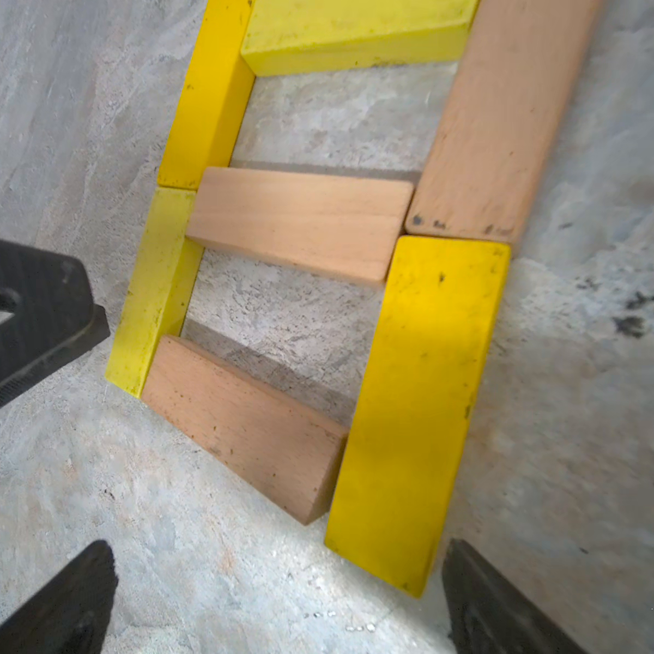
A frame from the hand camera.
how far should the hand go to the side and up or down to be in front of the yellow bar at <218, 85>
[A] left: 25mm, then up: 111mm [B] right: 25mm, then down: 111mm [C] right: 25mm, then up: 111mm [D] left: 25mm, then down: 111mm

A

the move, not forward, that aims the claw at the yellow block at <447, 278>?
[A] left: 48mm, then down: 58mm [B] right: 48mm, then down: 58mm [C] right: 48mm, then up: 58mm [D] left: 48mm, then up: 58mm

C

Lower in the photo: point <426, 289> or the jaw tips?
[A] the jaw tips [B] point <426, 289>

A

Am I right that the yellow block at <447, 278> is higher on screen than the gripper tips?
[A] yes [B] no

A

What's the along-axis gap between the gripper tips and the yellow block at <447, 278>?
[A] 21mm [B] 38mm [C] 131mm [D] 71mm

B

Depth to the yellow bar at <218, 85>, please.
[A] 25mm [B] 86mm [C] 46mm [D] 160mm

D

